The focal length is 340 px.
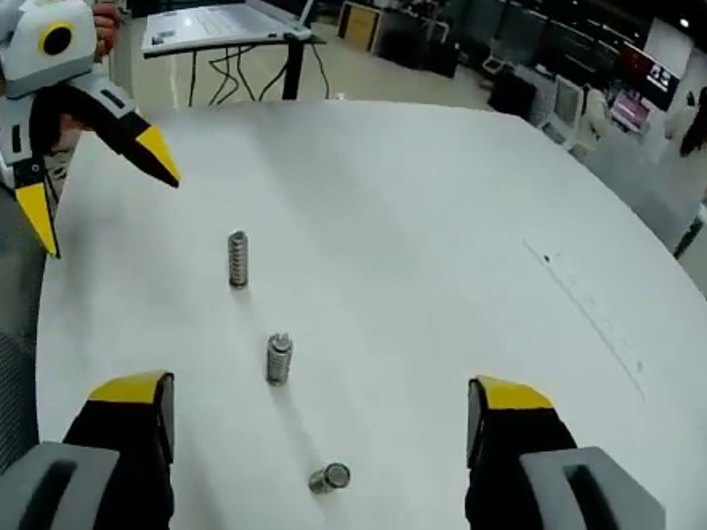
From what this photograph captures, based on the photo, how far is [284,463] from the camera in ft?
0.643

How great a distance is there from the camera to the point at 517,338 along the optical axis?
317 mm

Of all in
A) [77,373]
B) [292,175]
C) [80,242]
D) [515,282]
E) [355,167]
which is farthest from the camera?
[355,167]

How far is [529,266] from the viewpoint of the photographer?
404 millimetres

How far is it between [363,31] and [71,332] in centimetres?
465.3

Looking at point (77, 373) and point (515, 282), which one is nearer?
point (77, 373)

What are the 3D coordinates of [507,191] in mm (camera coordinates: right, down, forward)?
(268, -120, 534)

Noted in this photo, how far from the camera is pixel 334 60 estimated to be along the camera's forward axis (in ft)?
10.962

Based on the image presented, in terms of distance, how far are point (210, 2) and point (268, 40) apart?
4982 mm

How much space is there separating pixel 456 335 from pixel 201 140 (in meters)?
0.418

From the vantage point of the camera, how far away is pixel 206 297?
0.267 m

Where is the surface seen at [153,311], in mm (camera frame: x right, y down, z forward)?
(-162, 42, 242)

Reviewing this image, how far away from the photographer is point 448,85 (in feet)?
12.214

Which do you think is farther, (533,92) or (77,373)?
(533,92)

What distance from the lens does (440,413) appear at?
0.246 metres

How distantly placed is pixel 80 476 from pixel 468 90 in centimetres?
469.4

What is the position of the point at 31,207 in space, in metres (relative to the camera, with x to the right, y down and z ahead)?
(-0.183, -0.028, 0.127)

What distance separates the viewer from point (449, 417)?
0.246 meters

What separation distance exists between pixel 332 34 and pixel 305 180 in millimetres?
4685

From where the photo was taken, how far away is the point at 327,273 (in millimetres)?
320

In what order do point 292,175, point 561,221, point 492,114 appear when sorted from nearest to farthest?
point 292,175 < point 561,221 < point 492,114

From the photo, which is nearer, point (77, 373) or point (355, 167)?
point (77, 373)

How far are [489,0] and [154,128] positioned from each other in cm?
534.1
